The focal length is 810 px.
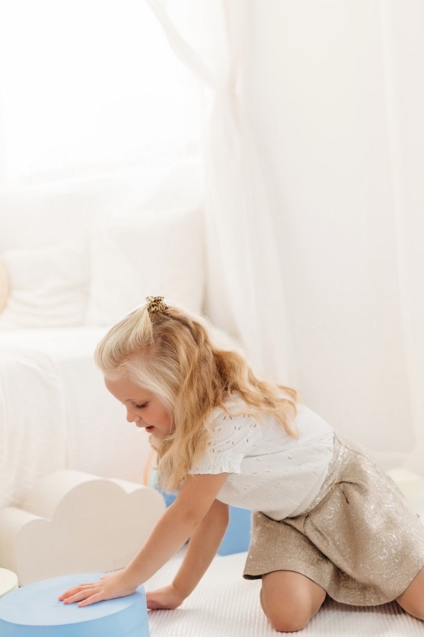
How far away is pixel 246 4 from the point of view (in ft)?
7.80

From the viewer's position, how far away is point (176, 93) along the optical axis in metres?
2.67

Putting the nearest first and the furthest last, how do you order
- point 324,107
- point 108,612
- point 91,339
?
1. point 108,612
2. point 91,339
3. point 324,107

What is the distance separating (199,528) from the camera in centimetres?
136

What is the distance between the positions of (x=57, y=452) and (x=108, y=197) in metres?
1.01

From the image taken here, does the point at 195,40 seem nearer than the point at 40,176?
Yes

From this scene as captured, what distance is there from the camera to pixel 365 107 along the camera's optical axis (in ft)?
7.49

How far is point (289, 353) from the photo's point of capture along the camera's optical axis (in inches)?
90.9

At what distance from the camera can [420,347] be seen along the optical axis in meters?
2.16

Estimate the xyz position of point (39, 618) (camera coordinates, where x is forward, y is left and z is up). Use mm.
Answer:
(1135, 243, -422)

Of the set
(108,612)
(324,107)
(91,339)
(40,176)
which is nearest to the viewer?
(108,612)

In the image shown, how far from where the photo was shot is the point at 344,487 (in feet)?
4.32

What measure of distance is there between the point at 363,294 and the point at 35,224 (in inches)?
41.3

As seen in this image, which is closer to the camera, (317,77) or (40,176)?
(317,77)

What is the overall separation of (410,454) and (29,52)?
191 cm

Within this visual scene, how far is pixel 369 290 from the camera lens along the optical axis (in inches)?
91.0

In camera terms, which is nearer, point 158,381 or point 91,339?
point 158,381

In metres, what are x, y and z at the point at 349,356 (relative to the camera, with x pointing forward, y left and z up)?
(2.34, -0.40, -0.11)

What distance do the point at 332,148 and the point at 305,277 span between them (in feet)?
1.22

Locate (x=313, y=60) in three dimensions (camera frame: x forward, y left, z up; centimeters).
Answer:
(235, -29, 73)

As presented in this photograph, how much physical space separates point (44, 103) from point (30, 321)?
0.92 metres

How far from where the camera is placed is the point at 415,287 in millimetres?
2161

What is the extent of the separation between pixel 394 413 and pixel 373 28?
1068 millimetres
